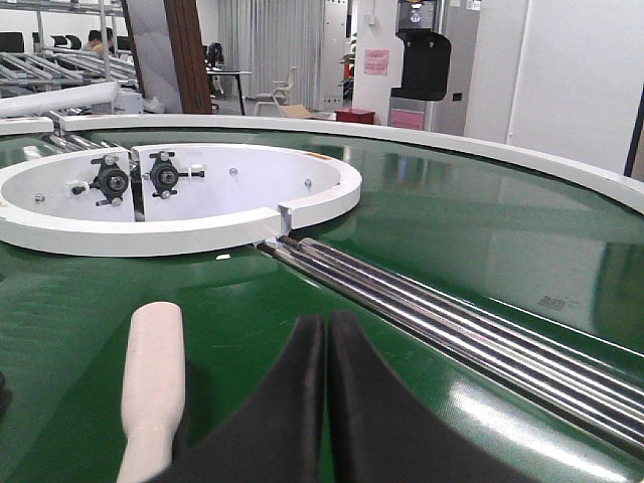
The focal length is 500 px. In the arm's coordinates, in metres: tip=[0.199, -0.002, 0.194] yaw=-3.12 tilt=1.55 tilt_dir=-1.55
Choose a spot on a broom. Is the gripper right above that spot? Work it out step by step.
Broom: at (153, 371)
Where the gripper would land: (322, 348)
Error right in the picture ≈ -0.101 m
Error up in the picture ≈ 0.164 m (measured parallel to the ground, though from here the point appears below the landing spot)
Picture right, in the arm's axes = (cos(yaw), sin(yaw)) = (cos(-3.12), sin(-3.12)) = (-1.000, -0.022)
Picture up, in the arm's axes = (-sin(yaw), cos(yaw)) = (0.022, -1.000)
Move = error right × picture right + error up × picture up = -0.101 × (-1.000, -0.022) + 0.164 × (0.022, -1.000) = (0.105, -0.162) m
Goal = tip + move = (0.199, -0.002) + (0.105, -0.162) = (0.304, -0.164) m
Distance to move = √(0.105² + (-0.162)²) = 0.193 m
Lined up (within 0.02 m)? 0.193 ≥ 0.02, so no
